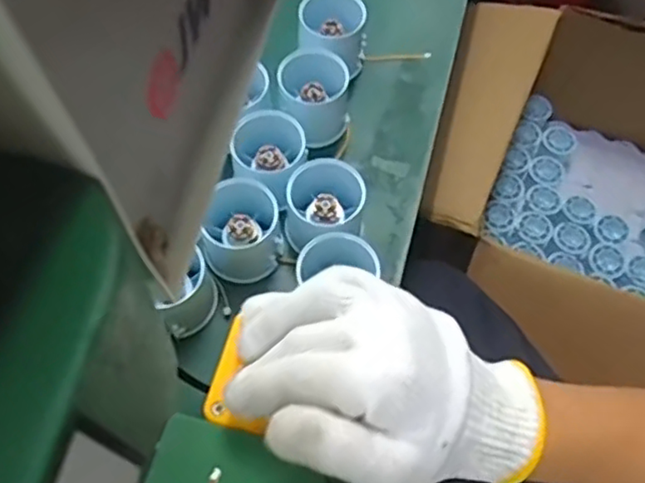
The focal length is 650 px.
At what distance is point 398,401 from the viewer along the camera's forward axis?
0.961ft

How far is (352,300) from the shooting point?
33.0 centimetres

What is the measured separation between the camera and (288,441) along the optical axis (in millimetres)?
282

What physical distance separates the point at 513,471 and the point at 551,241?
0.747 meters

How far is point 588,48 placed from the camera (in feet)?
3.551

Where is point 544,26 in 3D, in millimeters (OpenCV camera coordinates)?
(345, -335, 1015)

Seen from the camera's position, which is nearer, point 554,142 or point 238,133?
point 238,133

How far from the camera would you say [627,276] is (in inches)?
39.46

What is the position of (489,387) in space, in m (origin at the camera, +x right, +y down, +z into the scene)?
(0.087, 0.076, 0.340)

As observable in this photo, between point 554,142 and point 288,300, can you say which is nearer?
point 288,300

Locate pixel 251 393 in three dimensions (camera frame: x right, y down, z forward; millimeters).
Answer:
(-33, 71, 305)

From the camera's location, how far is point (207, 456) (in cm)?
33.0

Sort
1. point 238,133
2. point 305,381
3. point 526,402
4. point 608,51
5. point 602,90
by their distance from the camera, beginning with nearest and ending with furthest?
point 305,381 < point 526,402 < point 238,133 < point 608,51 < point 602,90

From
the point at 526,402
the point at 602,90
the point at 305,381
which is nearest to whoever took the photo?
the point at 305,381

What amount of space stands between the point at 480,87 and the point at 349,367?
2.521ft

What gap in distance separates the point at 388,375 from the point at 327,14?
33.5cm

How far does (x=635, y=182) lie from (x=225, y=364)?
1.007 m

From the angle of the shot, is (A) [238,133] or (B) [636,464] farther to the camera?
(A) [238,133]

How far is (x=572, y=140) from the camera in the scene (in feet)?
3.763

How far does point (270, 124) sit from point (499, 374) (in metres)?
0.230

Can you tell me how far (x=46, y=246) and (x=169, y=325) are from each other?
0.359 metres

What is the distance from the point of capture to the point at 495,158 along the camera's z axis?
2.982ft

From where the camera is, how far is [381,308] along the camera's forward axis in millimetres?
323
